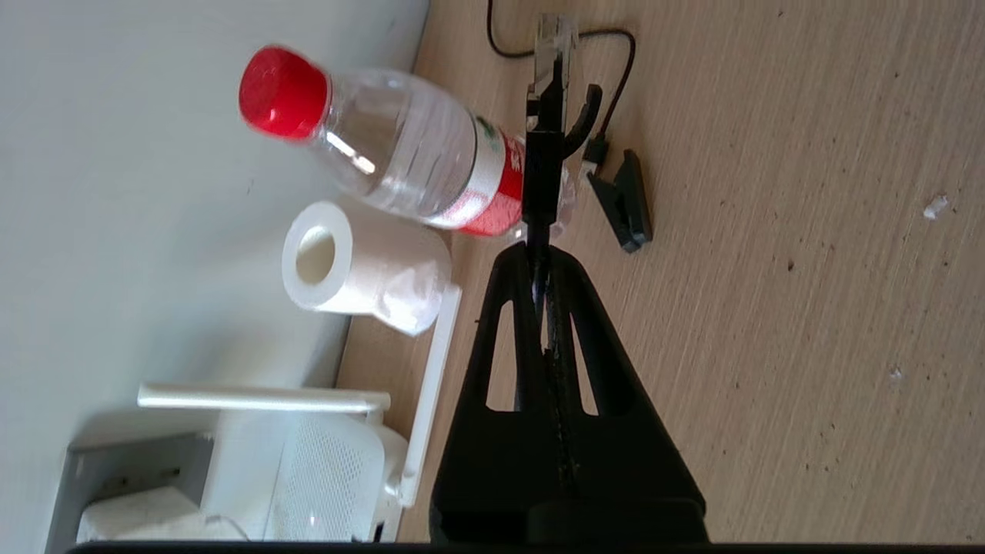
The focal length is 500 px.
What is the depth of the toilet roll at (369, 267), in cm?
37.1
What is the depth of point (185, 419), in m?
0.384
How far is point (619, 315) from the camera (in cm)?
32.6
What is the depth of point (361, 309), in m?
0.364
